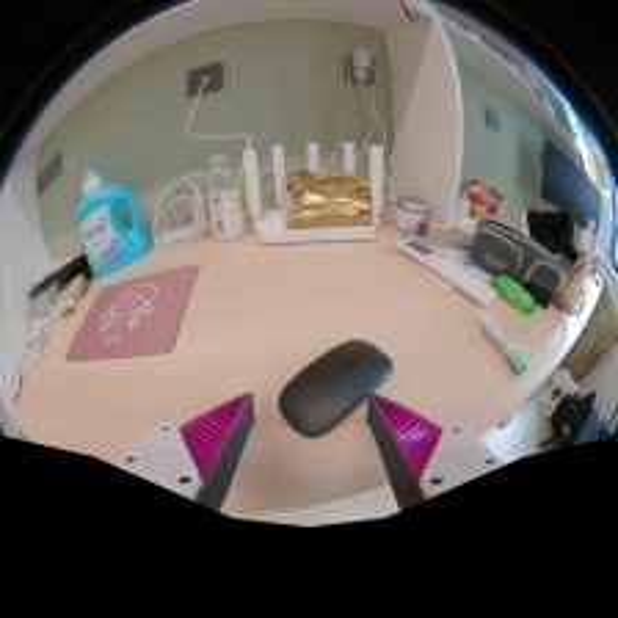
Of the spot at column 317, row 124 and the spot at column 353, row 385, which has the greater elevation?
spot at column 317, row 124
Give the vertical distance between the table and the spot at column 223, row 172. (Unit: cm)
14.7
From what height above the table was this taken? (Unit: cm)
20.0
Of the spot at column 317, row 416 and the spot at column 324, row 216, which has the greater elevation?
spot at column 324, row 216
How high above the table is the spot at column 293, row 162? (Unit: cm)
13.0
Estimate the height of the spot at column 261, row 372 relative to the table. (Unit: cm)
0.0
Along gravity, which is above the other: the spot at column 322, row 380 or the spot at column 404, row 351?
spot at column 322, row 380
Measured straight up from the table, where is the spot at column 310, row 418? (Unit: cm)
1.5
